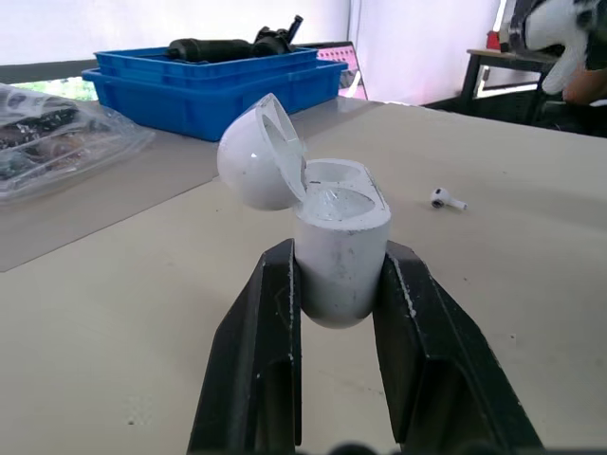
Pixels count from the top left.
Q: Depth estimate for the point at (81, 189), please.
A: About 0.311m.
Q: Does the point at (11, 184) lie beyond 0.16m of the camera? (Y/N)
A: Y
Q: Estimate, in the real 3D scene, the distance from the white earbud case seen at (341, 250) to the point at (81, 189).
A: Best guess: 0.310m.
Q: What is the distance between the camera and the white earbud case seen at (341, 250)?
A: It's roughly 0.074m from the lens.
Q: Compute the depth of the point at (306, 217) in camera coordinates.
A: Roughly 0.077m from the viewpoint.
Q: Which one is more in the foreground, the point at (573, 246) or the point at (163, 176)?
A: The point at (573, 246) is the nearer one.
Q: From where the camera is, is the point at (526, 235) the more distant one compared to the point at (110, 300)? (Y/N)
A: Y
